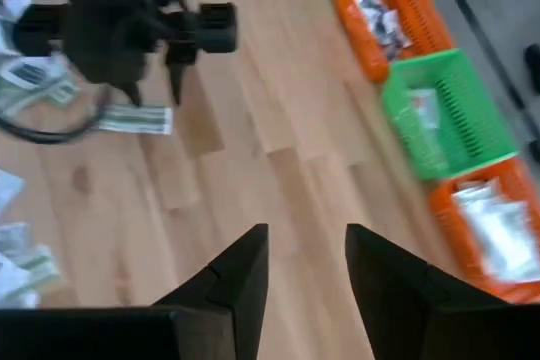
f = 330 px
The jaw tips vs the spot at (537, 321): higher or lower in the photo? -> higher
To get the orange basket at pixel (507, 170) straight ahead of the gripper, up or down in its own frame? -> down
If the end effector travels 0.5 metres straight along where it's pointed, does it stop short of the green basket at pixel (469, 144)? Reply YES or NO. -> NO
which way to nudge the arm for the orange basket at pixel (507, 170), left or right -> right
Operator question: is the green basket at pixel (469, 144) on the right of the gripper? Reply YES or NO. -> YES
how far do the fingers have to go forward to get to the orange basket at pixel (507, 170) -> 0.274 metres
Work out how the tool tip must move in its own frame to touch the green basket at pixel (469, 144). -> right 0.239 metres, down 0.051 metres, forward 0.323 metres
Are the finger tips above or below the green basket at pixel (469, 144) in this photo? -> below
